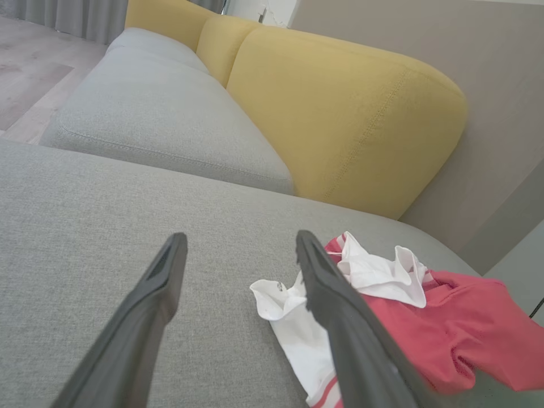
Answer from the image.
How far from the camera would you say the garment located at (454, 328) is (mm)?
roughly 253 mm
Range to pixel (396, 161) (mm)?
roughly 685 mm
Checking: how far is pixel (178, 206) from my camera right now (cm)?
roughly 32.1 cm
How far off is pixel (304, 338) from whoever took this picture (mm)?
roughly 216 mm
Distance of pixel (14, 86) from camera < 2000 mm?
yes
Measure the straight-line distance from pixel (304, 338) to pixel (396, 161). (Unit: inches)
roughly 22.7 in
